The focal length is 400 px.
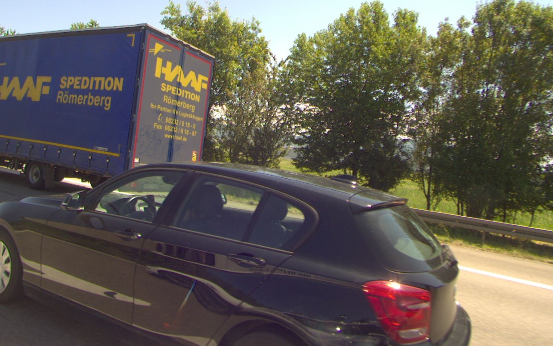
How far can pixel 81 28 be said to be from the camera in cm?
925

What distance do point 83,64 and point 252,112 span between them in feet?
39.4

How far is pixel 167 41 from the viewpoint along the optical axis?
8052mm

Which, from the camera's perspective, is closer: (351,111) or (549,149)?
(549,149)

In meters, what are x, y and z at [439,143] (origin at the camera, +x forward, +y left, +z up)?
(15.97, -6.27, 1.12)

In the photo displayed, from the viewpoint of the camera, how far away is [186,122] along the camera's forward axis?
8.64 meters

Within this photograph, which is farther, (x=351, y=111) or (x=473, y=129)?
(x=351, y=111)

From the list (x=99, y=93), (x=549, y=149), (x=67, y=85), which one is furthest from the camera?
(x=549, y=149)

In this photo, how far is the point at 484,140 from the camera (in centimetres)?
1476

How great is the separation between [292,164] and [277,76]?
14.3 ft

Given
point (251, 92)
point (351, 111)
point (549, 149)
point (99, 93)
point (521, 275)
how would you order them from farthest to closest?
point (251, 92)
point (351, 111)
point (549, 149)
point (99, 93)
point (521, 275)

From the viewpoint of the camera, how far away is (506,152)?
14278 millimetres

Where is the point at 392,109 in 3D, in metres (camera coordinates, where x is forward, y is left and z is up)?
(17.37, -4.88, 2.60)

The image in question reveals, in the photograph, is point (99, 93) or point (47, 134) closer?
point (99, 93)

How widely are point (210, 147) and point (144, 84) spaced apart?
2120 millimetres

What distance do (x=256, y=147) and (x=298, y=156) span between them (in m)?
2.28

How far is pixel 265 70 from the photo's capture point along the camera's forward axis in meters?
20.5

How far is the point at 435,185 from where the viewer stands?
60.2 feet

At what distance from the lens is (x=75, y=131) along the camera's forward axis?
926 centimetres

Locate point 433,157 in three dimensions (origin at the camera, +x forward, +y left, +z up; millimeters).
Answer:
(18315, -6893, 666)

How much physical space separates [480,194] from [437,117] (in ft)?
10.5

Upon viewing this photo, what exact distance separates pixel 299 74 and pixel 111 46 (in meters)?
10.9

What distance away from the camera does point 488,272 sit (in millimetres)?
8200
